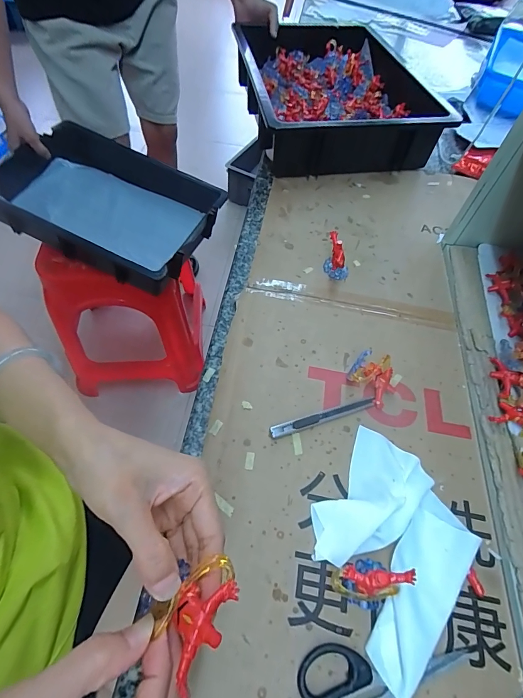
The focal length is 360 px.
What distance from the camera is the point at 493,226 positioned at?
485 millimetres

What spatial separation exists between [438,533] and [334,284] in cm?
29.1

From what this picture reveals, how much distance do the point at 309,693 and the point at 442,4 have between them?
181.2 cm

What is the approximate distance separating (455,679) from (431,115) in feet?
2.220

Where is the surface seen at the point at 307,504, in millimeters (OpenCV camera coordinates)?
(42, 138, 338)

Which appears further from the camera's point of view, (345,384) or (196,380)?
(196,380)

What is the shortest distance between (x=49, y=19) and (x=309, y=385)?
106.3cm

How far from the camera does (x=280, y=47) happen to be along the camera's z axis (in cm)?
79.9

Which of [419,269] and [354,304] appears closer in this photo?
[354,304]

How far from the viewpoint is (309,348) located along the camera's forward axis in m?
0.420

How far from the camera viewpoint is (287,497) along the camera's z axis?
1.113 ft

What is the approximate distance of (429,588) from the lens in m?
0.311

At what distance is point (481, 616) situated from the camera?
12.15 inches

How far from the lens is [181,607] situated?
205 millimetres

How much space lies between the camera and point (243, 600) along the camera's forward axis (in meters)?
0.297

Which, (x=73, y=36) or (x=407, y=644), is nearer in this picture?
(x=407, y=644)

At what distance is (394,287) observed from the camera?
0.484 metres

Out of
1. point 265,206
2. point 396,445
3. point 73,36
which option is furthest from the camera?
point 73,36

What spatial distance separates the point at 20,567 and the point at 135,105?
1217 mm

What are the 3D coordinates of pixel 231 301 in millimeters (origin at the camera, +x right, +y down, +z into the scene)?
(-38, -63, 456)

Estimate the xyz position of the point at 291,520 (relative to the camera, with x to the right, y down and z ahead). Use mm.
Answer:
(26, 149, 330)

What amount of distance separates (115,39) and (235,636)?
127.7cm

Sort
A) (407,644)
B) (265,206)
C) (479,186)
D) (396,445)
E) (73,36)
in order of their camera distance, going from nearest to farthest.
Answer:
(407,644)
(396,445)
(479,186)
(265,206)
(73,36)
